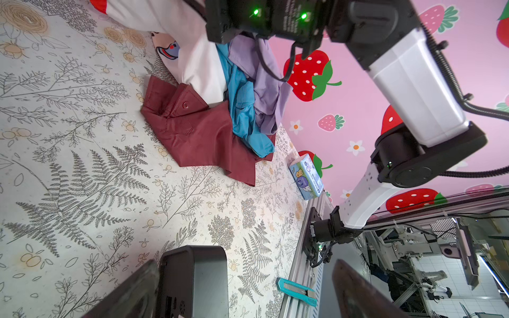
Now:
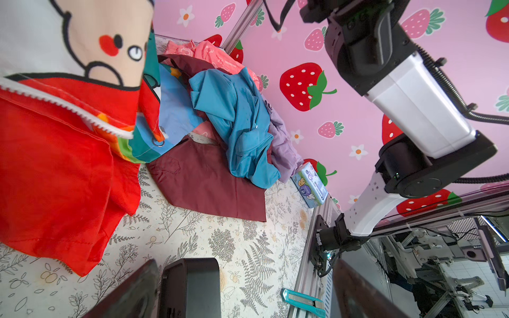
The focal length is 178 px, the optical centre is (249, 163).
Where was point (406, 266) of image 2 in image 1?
[385, 259]
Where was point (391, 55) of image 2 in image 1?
moved
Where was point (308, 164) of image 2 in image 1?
[307, 155]
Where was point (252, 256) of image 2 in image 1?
[250, 245]
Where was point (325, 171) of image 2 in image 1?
[321, 164]
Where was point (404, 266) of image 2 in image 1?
[383, 259]
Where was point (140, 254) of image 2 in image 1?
[136, 238]
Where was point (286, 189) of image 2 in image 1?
[284, 179]
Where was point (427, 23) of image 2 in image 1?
[440, 20]
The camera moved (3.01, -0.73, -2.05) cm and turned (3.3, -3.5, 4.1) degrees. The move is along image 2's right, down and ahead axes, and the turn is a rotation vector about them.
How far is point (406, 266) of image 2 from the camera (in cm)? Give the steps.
Same point in image 1: (385, 259)
Lens distortion: small, but non-square pixels can throw off triangulation
Estimated depth ~ 110.1 cm
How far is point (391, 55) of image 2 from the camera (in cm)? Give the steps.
Same point in image 1: it moved, so can't triangulate
Estimated depth ~ 16.6 cm
